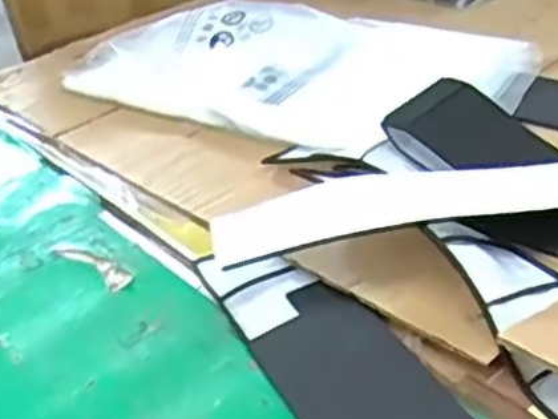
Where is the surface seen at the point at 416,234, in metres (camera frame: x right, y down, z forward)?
(0.108, 0.020, 0.683)

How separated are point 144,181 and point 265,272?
0.807 feet

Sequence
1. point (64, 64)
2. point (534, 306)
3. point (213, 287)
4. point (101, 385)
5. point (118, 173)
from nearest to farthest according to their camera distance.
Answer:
point (534, 306) < point (101, 385) < point (213, 287) < point (118, 173) < point (64, 64)

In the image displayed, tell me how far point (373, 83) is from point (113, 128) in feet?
1.057

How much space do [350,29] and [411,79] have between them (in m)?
0.124

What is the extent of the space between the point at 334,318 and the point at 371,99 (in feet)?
1.231

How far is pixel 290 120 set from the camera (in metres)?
1.000

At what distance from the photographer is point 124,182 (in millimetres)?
967

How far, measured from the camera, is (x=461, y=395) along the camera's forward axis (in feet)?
2.036

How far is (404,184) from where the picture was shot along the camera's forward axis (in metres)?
0.816

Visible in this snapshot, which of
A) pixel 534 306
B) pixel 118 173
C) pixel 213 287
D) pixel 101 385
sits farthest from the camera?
pixel 118 173

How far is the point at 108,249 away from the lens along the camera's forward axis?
0.860 metres

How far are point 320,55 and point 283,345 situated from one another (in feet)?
1.611

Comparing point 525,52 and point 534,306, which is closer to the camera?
point 534,306

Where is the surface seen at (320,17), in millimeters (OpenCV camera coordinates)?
(54, -248, 1130)

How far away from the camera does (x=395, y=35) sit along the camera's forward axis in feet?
3.449

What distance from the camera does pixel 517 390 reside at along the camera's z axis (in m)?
0.613

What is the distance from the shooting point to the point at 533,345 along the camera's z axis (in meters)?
0.588

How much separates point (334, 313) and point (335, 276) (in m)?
0.033

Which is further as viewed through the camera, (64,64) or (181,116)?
(64,64)

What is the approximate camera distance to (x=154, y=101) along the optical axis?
44.20 inches

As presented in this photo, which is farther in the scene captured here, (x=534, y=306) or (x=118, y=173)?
(x=118, y=173)

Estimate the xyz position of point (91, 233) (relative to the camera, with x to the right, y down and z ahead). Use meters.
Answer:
(-0.185, 0.023, 0.890)
